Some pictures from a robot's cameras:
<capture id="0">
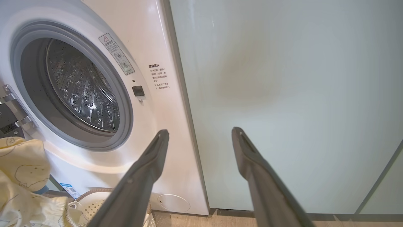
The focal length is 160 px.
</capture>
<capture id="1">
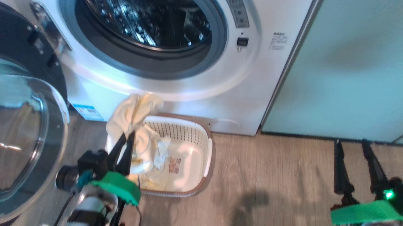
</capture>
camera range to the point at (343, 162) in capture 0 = 331 mm.
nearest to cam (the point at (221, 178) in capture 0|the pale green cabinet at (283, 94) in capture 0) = The pale green cabinet at (283, 94) in capture 0.
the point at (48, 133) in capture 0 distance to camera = 465 mm.
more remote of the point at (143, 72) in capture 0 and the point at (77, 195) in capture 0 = The point at (77, 195) in capture 0.
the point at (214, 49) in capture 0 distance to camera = 251 mm.
